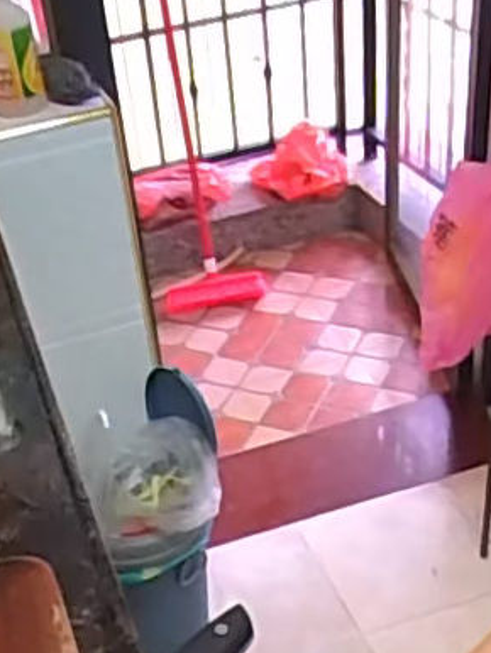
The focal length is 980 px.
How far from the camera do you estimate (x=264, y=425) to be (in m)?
2.17

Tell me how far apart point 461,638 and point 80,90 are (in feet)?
3.48

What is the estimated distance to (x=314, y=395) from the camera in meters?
2.27

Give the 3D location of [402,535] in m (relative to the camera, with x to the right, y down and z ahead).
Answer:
(0.285, 0.381, 1.784)

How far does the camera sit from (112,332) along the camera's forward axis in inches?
59.64

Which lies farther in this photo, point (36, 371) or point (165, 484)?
point (165, 484)

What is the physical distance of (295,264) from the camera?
2815 millimetres

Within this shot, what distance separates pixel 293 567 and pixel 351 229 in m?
1.38

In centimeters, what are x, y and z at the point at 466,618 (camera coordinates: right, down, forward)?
(37.1, 49.1, 164.3)

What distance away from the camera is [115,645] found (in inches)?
25.69

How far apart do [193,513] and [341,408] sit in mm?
806

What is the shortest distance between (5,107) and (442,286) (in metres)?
0.68

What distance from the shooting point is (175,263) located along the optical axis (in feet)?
9.19

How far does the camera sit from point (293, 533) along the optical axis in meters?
1.85

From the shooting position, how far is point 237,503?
1971mm

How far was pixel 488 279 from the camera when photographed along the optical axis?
4.792 ft

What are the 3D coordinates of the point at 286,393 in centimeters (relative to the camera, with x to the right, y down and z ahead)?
(9.6, 15.7, 229.4)

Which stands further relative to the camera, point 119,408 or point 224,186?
point 224,186

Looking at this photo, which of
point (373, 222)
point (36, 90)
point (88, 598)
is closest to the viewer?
point (88, 598)

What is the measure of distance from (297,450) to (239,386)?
0.28 metres

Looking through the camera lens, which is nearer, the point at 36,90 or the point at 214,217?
the point at 36,90

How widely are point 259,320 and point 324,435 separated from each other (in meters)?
0.53

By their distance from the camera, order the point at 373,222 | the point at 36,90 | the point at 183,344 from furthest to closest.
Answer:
the point at 373,222
the point at 183,344
the point at 36,90
